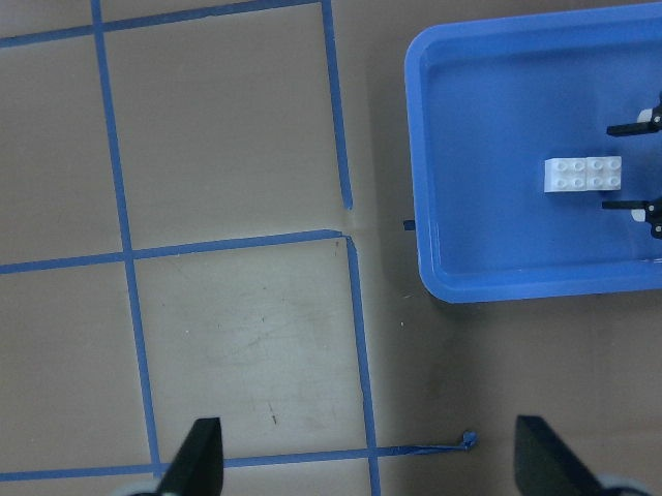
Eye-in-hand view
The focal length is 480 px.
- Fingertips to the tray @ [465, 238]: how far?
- approx 14.2 inches
